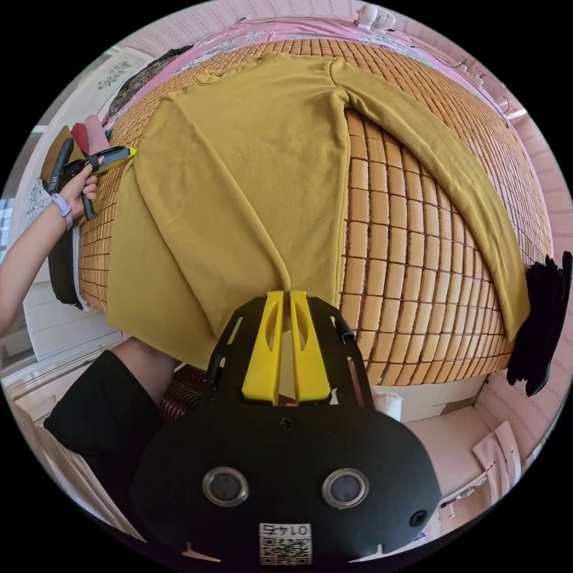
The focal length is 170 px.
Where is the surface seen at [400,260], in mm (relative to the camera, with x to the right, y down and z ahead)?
(117, -31, 148)

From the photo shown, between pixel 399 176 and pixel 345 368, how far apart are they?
200 millimetres

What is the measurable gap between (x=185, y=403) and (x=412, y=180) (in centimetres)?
55.9

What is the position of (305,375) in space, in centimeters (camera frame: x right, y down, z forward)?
(0.8, 3.5, 6.4)

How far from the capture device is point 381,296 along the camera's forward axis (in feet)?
0.513

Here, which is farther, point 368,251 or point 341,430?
point 368,251

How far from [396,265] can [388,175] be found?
101 millimetres

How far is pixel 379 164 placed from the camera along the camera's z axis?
13.6 centimetres

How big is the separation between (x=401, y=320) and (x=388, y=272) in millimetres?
55

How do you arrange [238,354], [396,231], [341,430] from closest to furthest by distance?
[341,430], [238,354], [396,231]

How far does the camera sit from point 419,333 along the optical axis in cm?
15.2

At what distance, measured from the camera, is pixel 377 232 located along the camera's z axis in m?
0.149

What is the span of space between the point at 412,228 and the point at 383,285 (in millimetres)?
71

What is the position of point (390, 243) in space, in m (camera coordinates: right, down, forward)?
(0.105, -0.049, 0.148)

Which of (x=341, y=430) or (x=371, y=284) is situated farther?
(x=371, y=284)

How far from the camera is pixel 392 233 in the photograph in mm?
146

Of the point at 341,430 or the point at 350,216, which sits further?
the point at 350,216

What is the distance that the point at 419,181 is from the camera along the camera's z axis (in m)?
0.130

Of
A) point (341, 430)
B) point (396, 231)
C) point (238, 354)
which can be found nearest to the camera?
point (341, 430)

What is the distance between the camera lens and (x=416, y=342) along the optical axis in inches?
6.07

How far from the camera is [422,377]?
0.157m

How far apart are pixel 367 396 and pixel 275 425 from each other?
0.038m

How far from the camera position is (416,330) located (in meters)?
0.153
